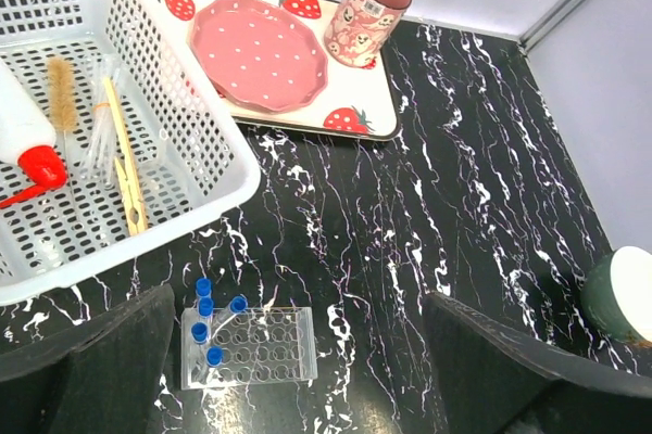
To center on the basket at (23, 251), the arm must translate left.
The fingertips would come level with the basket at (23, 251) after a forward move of 17.0 cm.
